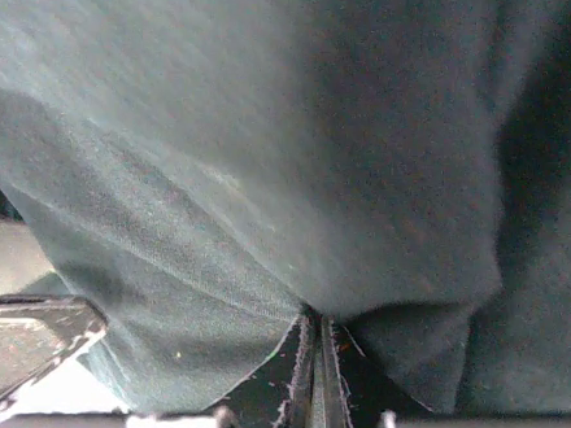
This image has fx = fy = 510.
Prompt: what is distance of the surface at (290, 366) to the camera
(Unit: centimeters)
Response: 10.0

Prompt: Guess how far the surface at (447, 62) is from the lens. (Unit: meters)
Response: 0.096

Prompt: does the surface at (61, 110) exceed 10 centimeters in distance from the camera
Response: yep

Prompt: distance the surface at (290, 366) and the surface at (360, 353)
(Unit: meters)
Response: 0.017

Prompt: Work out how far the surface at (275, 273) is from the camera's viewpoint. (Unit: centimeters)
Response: 13.6

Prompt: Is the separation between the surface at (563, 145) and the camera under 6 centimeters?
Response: nope

